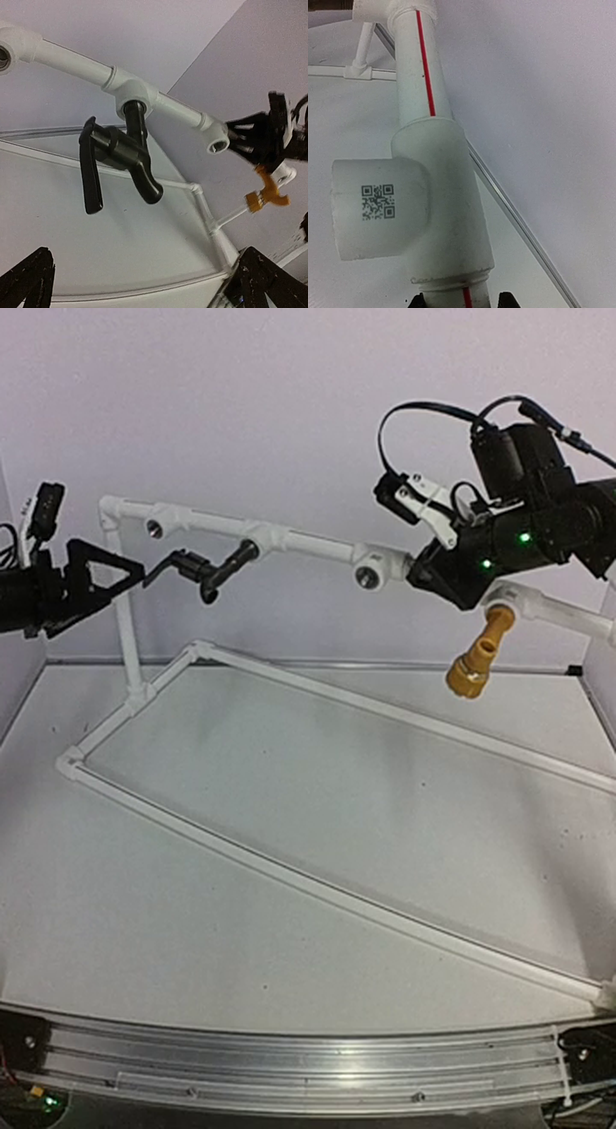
<question>Question for the scene: gripper goes 4 cm ahead in its facing direction — is the white pipe at (x=415, y=73) still beyond it? True or false?</question>
<answer>True</answer>
<question>Camera frame question: should the TCP go up or down to point at the white pipe at (x=415, y=73)? Use a full sentence.</question>
<answer>For the jaws to point directly at the white pipe at (x=415, y=73), the camera frame direction is up.</answer>
